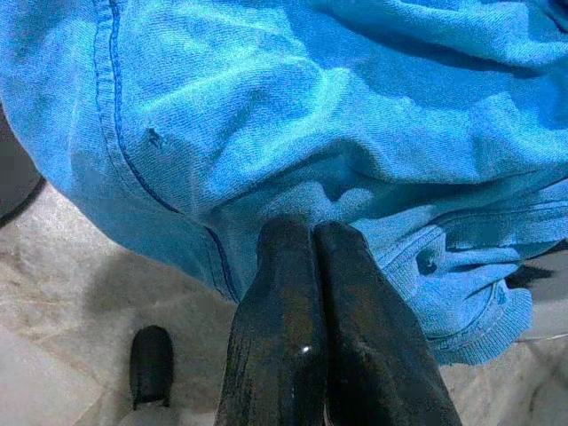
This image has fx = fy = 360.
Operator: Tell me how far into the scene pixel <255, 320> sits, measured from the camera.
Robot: Around 6.2 centimetres
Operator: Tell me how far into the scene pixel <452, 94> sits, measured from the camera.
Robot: Around 10.8 centimetres
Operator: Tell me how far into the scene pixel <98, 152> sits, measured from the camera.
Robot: Around 9.5 centimetres
